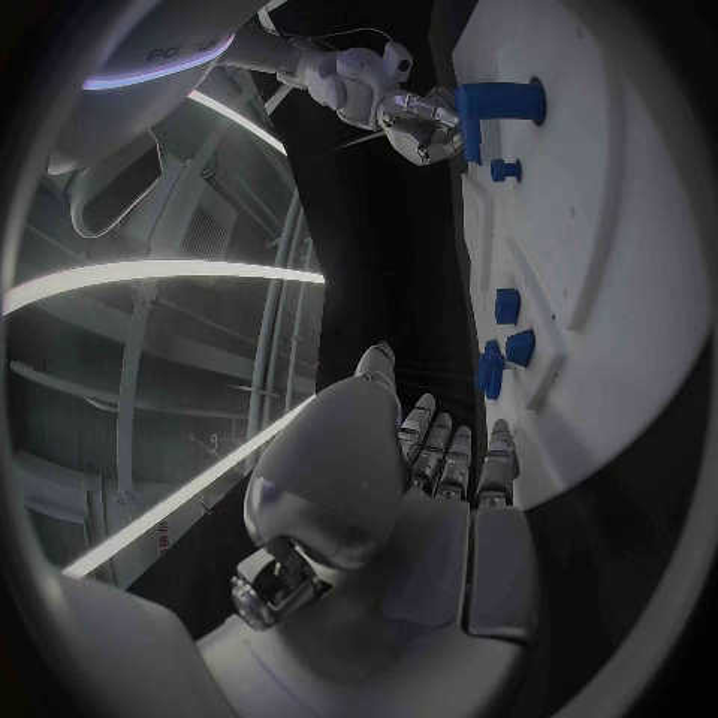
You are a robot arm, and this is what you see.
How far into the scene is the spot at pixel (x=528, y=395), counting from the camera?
I'd say 93 mm.

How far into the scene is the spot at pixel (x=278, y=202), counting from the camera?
I'd say 2767 mm.

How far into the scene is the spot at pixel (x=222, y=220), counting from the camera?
I'd say 2037 mm.

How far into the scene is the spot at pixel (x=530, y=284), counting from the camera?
I'd say 88 mm.

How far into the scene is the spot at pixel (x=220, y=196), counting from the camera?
I'd say 1949 mm.

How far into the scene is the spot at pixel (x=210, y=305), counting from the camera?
I'd say 1850 mm.

